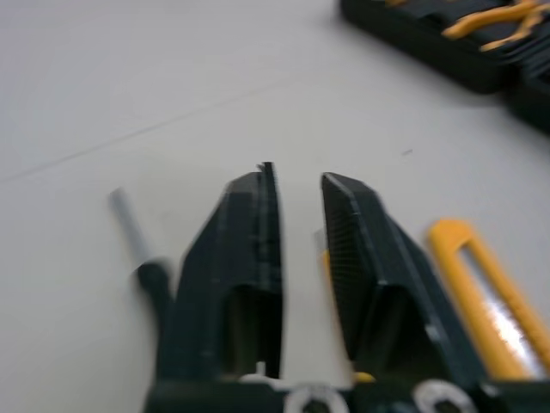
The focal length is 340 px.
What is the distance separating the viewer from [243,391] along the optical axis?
5.0 centimetres

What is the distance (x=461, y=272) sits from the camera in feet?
0.580

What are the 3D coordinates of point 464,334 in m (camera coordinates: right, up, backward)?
(0.035, -0.024, -0.061)

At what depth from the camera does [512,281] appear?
17.5cm

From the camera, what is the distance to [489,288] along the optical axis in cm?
17.2

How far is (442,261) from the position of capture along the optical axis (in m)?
0.183

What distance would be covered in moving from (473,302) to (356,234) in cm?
13.7

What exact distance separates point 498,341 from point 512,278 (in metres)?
0.040

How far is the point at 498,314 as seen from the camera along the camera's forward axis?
16.3cm

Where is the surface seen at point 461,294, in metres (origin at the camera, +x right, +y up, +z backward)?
(0.095, -0.046, -0.170)

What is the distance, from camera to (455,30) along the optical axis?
0.292m

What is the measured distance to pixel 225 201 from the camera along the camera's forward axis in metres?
0.072

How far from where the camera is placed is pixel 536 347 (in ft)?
0.486

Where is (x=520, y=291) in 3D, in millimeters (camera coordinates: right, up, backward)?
(126, -45, -171)
